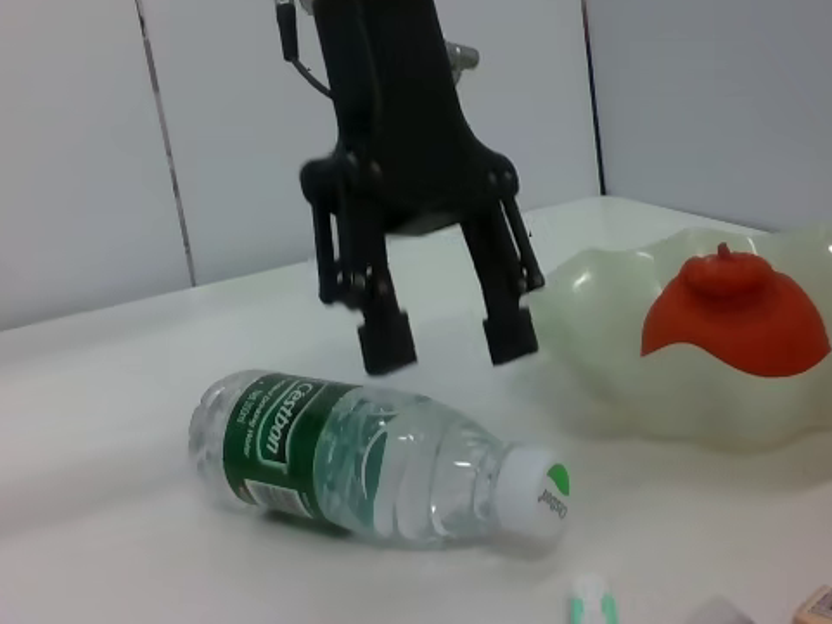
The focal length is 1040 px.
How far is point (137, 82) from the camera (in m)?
0.886
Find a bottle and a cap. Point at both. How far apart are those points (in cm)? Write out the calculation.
Bottle: pixel (390, 467), depth ≈ 42.1 cm
Cap: pixel (531, 481), depth ≈ 39.4 cm
Difference across the image ≈ 5.4 cm
Depth difference = 42.1 − 39.4 = 2.7 cm
Distance = √(difference across the image² + depth difference²) = √(5.4² + 2.7²) = 6.0 cm
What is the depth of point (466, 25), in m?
0.966
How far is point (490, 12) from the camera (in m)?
0.971
